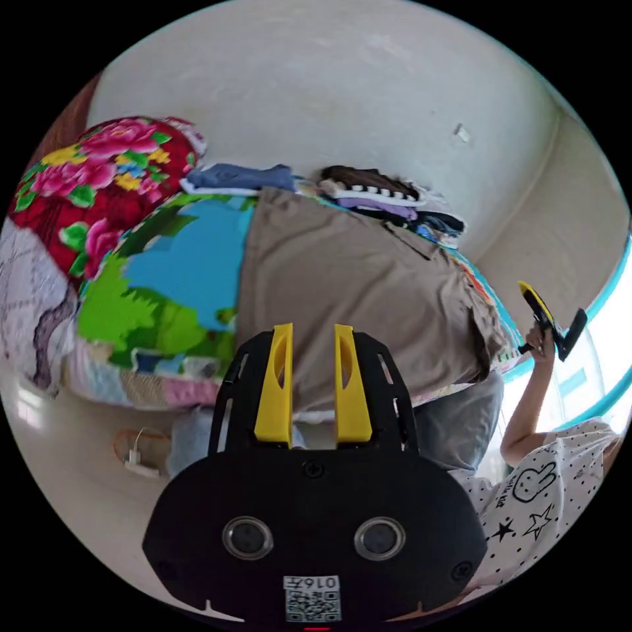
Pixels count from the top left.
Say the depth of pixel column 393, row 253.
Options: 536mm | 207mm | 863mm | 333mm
536mm
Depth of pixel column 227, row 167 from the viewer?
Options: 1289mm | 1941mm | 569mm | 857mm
569mm
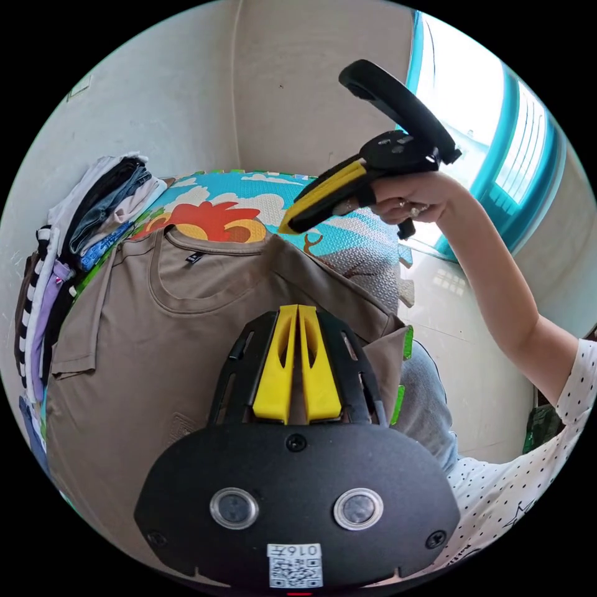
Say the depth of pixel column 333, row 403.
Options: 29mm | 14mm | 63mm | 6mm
63mm
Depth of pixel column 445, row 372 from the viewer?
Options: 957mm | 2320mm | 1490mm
957mm
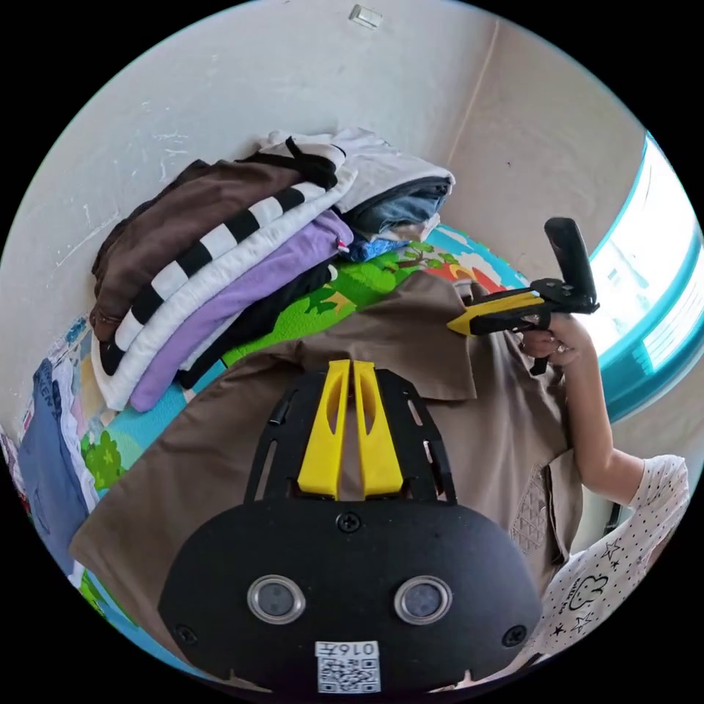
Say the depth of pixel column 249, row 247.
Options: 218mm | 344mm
218mm
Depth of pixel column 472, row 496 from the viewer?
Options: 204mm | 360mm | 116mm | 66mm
204mm
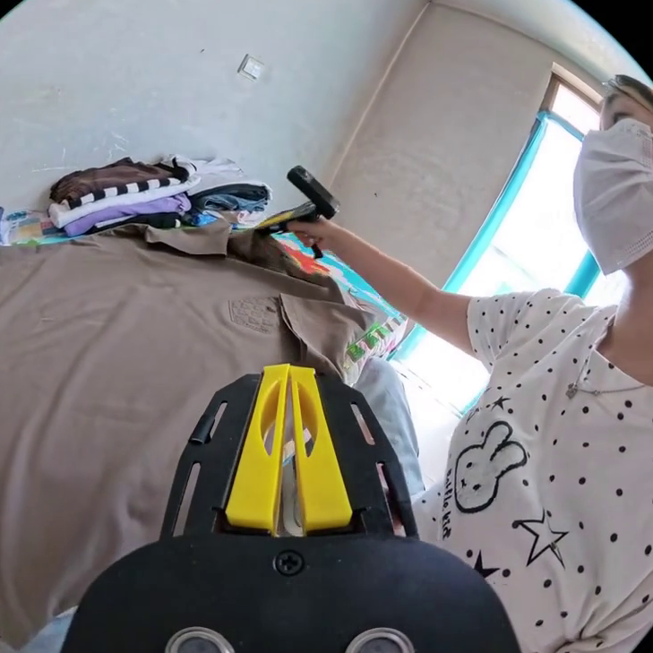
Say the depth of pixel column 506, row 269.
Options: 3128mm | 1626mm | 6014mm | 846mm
1626mm
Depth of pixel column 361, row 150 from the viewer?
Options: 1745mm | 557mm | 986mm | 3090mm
1745mm
